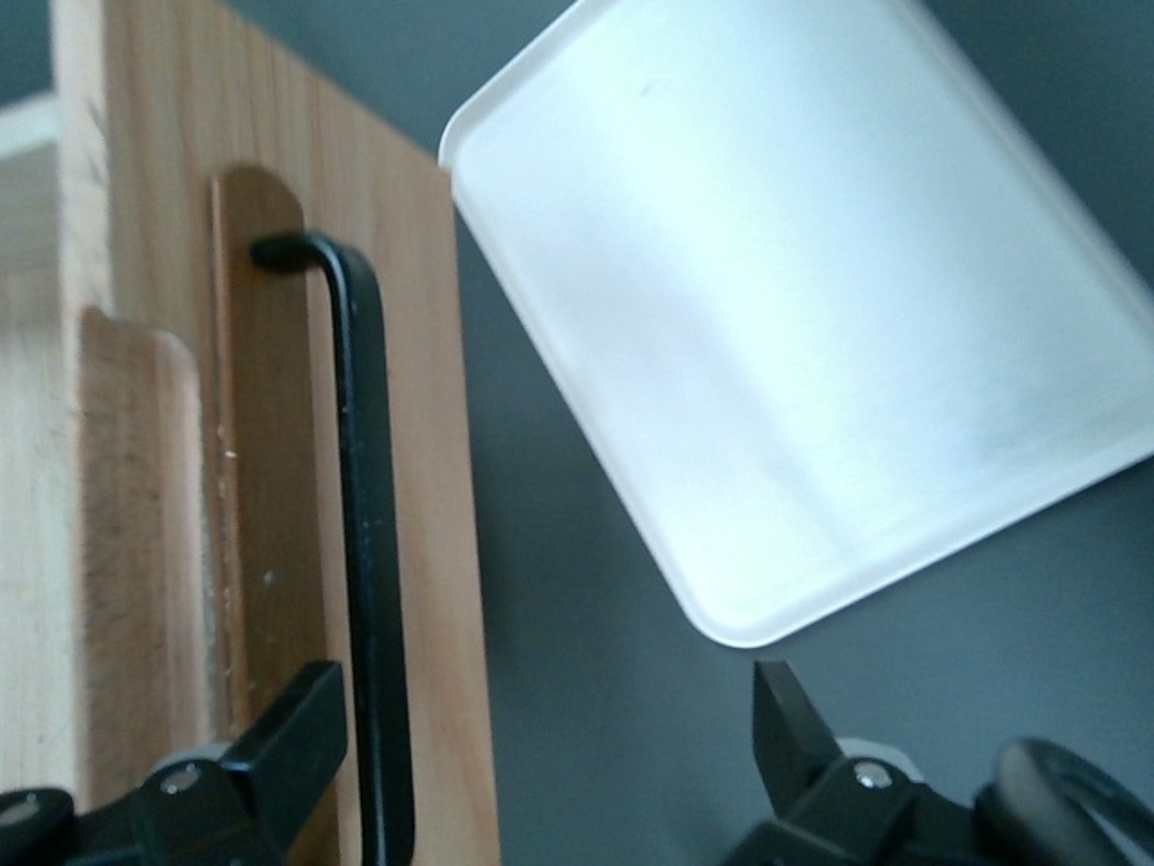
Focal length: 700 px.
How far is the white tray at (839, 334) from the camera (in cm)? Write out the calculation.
Physical size ≈ 28.5 cm
Edges: (564, 396), (1025, 137)
Size in pixels = √((1025 - 564)² + (396 - 137)²) = 529 px
Depth = focal length × physical size / size in pixels = 700 × 28.5 / 529 = 37.7 cm
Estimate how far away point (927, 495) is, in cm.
36.6
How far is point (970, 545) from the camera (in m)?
0.358
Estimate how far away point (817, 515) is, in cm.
38.5
